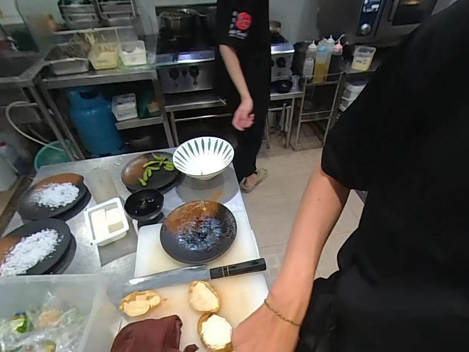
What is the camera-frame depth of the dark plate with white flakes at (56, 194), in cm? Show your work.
Opposite edges: (17, 211), (86, 185)
Real span across the line of sight ≈ 23.5 cm
Span in pixels = √((86 − 17)² + (211 − 185)²) = 74 px
Focal length ≈ 260 px
Depth = focal length × real span / span in pixels = 260 × 23.5 / 74 = 82.6 cm
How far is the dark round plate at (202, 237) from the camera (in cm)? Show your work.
Opposite edges: (160, 232), (236, 232)
Real span across the line of sight ≈ 20.7 cm
Span in pixels = 236 − 160 = 76 px
Depth = focal length × real span / span in pixels = 260 × 20.7 / 76 = 70.8 cm
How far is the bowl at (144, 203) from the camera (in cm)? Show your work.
Opposite edges: (124, 205), (163, 205)
Real span across the line of sight ≈ 11.5 cm
Span in pixels = 163 − 124 = 39 px
Depth = focal length × real span / span in pixels = 260 × 11.5 / 39 = 76.7 cm
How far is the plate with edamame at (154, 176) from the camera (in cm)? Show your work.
Opposite edges: (121, 179), (177, 169)
Real span across the line of sight ≈ 19.8 cm
Span in pixels = √((177 − 121)² + (179 − 169)²) = 57 px
Depth = focal length × real span / span in pixels = 260 × 19.8 / 57 = 90.3 cm
